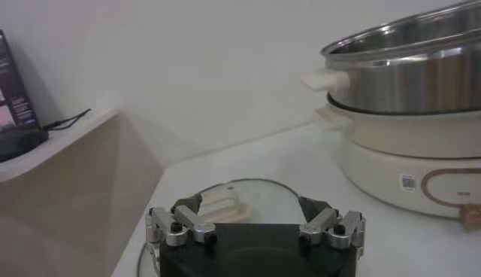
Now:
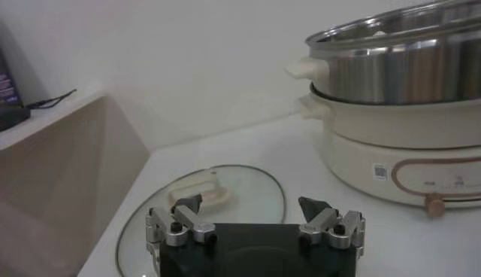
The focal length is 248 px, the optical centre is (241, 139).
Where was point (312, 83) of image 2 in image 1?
[329, 94]
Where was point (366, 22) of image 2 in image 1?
[380, 29]
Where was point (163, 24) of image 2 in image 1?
[174, 41]
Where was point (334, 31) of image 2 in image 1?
[348, 41]
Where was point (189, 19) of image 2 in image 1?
[199, 35]
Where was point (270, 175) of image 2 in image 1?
[289, 188]
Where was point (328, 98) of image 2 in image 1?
[348, 109]
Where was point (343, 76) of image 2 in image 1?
[364, 87]
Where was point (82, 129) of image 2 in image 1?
[96, 147]
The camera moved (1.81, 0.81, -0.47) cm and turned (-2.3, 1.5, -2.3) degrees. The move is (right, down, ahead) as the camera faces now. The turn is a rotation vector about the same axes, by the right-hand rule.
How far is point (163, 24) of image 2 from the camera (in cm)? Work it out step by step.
In image 1: (174, 41)
Lens distortion: small
Without the rotation = (174, 41) rotated by (2.3, -1.5, 2.3) degrees = (170, 26)
Disparity in x = 170 - 163 = 7 px, too small to triangulate
Estimated depth ~ 60.4 cm
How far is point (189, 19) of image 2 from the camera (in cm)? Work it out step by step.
In image 1: (199, 35)
Lens distortion: small
Without the rotation = (199, 35) rotated by (2.3, -1.5, 2.3) degrees = (196, 21)
Disparity in x = 196 - 189 = 7 px, too small to triangulate
Estimated depth ~ 60.0 cm
